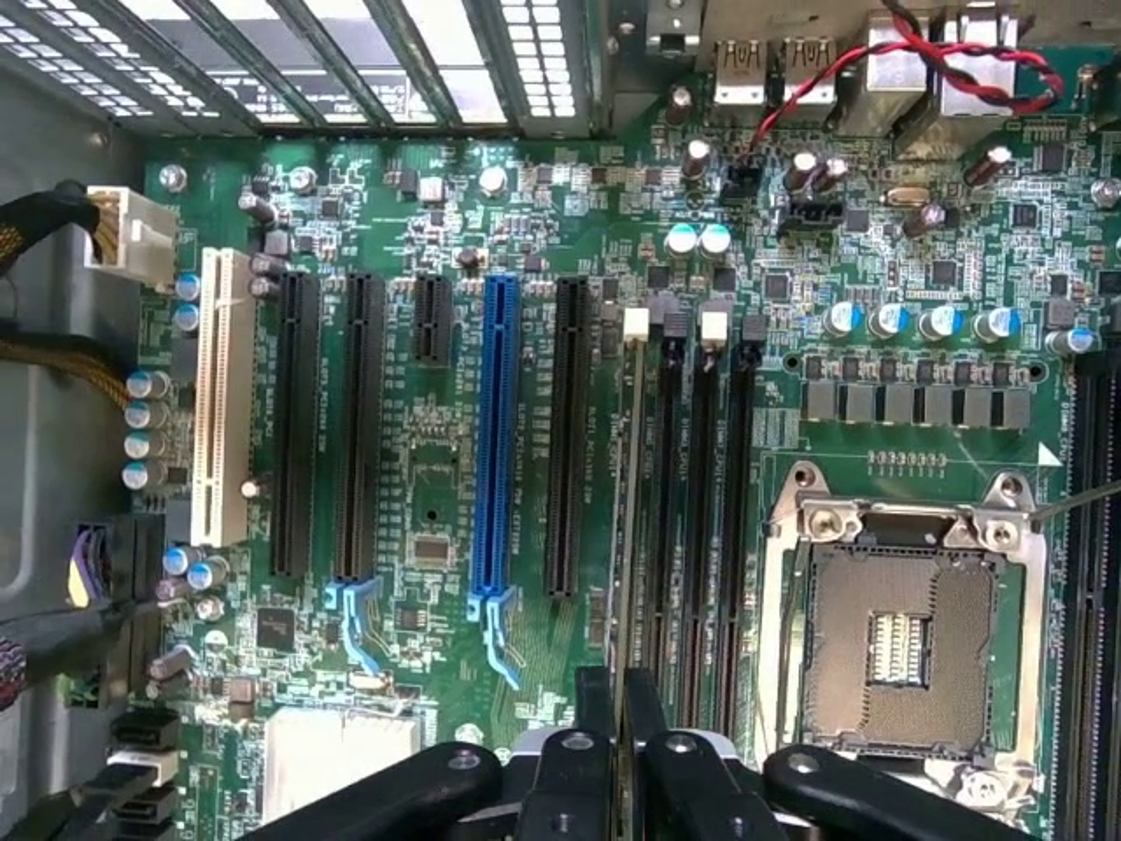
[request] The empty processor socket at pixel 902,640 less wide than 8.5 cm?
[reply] Yes
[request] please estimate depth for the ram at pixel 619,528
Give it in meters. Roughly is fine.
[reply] 0.20 m
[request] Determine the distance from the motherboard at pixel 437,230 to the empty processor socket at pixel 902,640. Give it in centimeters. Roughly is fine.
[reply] 18 cm
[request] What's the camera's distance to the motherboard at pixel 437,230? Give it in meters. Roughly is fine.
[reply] 0.21 m
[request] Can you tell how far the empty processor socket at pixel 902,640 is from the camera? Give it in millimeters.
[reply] 193 mm
